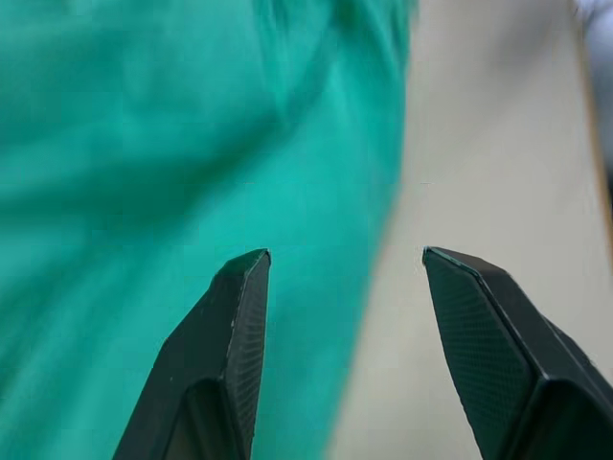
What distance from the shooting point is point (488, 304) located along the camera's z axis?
0.067 meters

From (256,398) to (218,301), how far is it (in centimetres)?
2.2

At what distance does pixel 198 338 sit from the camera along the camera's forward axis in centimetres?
6.2

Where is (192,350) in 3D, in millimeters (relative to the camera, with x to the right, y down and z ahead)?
(-18, 19, 60)

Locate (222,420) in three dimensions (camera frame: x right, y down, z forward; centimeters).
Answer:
(-1.4, 3.1, 6.0)

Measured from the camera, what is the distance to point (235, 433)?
0.208ft

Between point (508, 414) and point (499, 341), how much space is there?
1.2 centimetres

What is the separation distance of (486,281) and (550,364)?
0.061 ft

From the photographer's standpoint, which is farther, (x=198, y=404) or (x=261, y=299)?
(x=261, y=299)

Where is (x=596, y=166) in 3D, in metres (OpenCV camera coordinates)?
(0.160, -0.035, 0.206)

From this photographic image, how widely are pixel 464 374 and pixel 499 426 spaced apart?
0.041ft

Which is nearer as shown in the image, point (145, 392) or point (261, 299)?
point (145, 392)

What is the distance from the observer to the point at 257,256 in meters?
0.087

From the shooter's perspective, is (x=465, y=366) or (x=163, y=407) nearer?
(x=163, y=407)

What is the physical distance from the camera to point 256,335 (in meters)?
0.076

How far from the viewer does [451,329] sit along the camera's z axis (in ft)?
0.267

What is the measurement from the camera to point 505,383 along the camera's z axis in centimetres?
6.2

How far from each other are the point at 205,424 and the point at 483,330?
5.0 centimetres

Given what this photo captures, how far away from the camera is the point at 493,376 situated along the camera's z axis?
0.065 metres

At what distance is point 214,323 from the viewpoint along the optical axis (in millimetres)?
64
